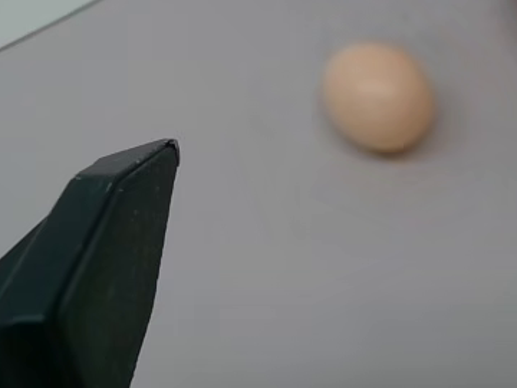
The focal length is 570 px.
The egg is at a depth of 0.206 meters.
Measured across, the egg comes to 0.042 meters.
